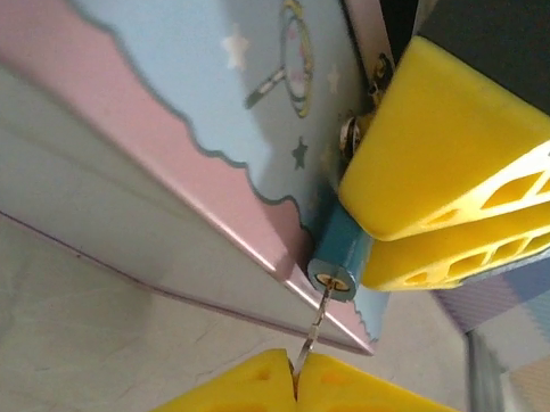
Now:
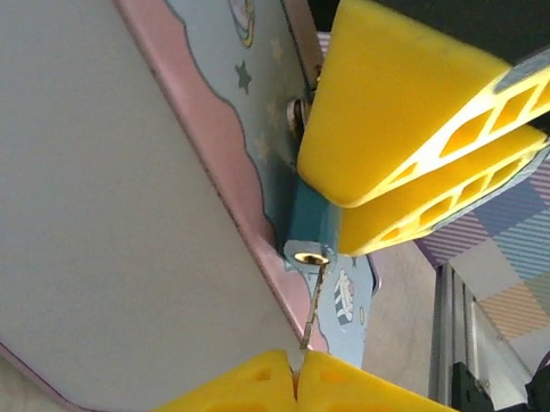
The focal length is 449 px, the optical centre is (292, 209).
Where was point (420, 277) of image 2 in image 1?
[448, 343]
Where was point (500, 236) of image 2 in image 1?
[532, 302]
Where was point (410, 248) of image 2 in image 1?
[439, 314]
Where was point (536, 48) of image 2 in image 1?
moved
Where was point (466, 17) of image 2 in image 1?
moved
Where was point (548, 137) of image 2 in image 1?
moved
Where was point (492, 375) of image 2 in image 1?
out of view
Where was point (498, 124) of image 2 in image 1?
moved
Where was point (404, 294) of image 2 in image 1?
[437, 365]
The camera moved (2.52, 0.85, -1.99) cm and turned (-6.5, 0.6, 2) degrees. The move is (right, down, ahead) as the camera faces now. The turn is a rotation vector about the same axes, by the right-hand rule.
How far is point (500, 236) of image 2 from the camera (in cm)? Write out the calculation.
Match in image 1: (532, 302)
Lens distortion: small
Without the rotation = (532, 302) rotated by (6.5, -0.6, -2) degrees = (524, 241)
Disparity in x = 524 − 500 = 24 px
Pixels from centre = 524 − 292 = 232 px
Depth = (focal length × move right − pixels from centre × move ahead) ÷ disparity = (449 × 2.52 − 232 × (-1.99)) ÷ 24 = (1131.48 − (-461.68)) ÷ 24 = 1593.16 ÷ 24 = 66.4 cm
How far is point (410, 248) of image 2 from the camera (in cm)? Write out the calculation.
Match in image 1: (439, 314)
Lens distortion: small
Without the rotation = (439, 314) rotated by (6.5, -0.6, -2) degrees = (434, 256)
Disparity in x = 434 − 410 = 24 px
Pixels from centre = 434 − 292 = 142 px
Depth = (focal length × move right − pixels from centre × move ahead) ÷ disparity = (449 × 2.52 − 142 × (-1.99)) ÷ 24 = (1131.48 − (-282.58)) ÷ 24 = 1414.06 ÷ 24 = 58.9 cm
